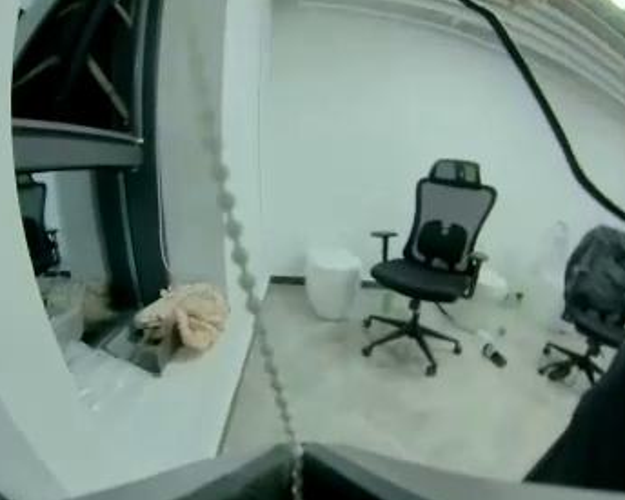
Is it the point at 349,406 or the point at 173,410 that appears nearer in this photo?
the point at 173,410

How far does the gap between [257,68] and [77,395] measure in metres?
1.65

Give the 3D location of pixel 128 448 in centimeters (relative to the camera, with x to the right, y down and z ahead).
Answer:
(-37.9, 39.3, 38.7)

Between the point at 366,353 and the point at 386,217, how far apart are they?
1.29 meters

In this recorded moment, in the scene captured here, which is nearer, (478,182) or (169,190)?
(169,190)

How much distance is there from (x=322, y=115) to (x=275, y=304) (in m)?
1.54

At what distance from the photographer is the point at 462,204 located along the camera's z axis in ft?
5.39

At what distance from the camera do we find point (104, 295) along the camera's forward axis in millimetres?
856

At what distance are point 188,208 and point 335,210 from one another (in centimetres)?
158.5

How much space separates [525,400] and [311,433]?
119.7 cm

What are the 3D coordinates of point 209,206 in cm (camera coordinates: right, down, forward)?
(-34.1, -15.6, 89.3)

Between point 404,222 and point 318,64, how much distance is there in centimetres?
146.5

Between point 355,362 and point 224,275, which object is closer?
point 224,275

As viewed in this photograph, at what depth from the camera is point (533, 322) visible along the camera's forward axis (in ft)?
6.85

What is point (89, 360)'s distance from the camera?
49.4 cm

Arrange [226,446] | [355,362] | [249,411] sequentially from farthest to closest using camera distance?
[355,362], [249,411], [226,446]

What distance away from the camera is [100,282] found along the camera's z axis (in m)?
0.88

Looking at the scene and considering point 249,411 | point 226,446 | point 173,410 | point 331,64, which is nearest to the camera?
point 173,410

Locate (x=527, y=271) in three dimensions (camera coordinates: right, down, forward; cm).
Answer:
(225.7, 13.0, 251.7)

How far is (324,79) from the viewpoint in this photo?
2084 mm

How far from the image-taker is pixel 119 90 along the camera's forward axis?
730 millimetres

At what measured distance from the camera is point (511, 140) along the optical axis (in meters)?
2.21

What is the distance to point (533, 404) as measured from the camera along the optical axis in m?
1.11
